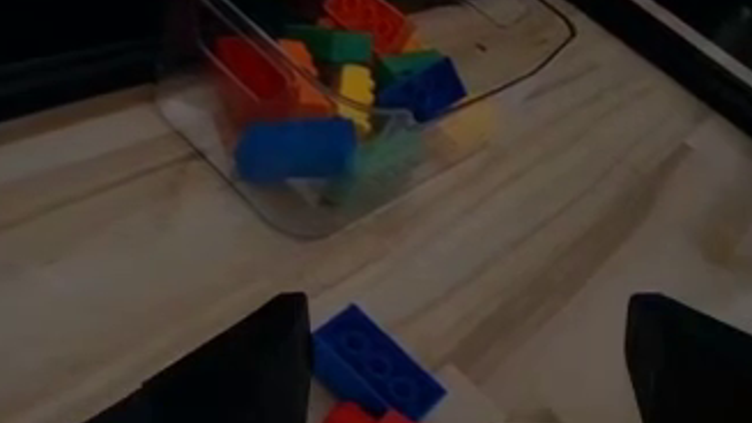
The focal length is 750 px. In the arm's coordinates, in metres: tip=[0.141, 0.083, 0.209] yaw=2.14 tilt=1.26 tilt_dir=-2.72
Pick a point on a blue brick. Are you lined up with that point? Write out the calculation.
Blue brick: pixel (353, 341)
Going straight down, the gripper lands: below the image
Error right in the image ≈ 0.046 m
Error up in the image ≈ 0.164 m
Image right, in the arm's axes = (cos(yaw), sin(yaw)) = (cos(2.14), sin(2.14)) = (-0.539, 0.842)
Image up, in the arm's axes = (-sin(yaw), cos(yaw)) = (-0.842, -0.539)
Move = error right * image right + error up * image up = 0.046 * (-0.539, 0.842) + 0.164 * (-0.842, -0.539) = (-0.163, -0.050) m
New position = tip + move = (0.141, 0.083) + (-0.163, -0.050) = (-0.022, 0.033) m
Length of the move = sqrt((-0.163)^2 + (-0.050)^2) = 0.170 m
Lined up (within 0.02 m)? 0.170 >= 0.02, so no
